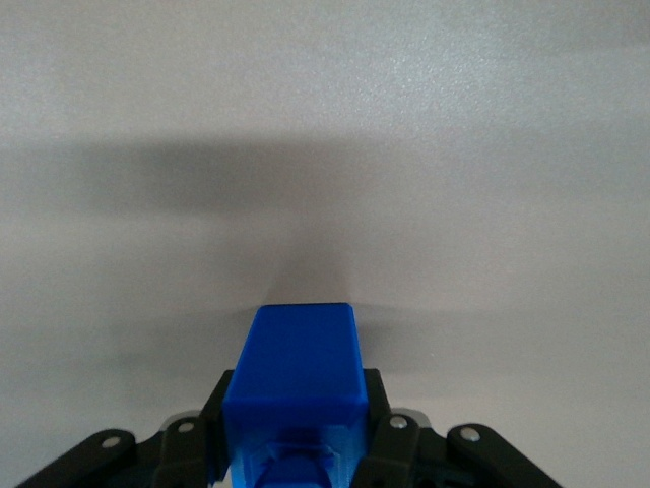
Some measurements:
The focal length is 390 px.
A string stretched from the point at (255, 443) to the point at (287, 249) would measure 9 cm.
Comparing how far the point at (585, 361) and the point at (255, 443) are from the camera, the farther is the point at (585, 361).
From the viewpoint, the point at (287, 249) is farther than the point at (462, 435) by approximately 8 cm.
Judging by eye, the point at (612, 377) is 20 cm from the camera.
Judging by eye, the point at (113, 18) is 15 cm from the camera.
In this image, the depth of the point at (192, 17) is roughly 15 cm.
The segment joining the point at (113, 18) and the point at (612, 377) has a length of 29 cm.
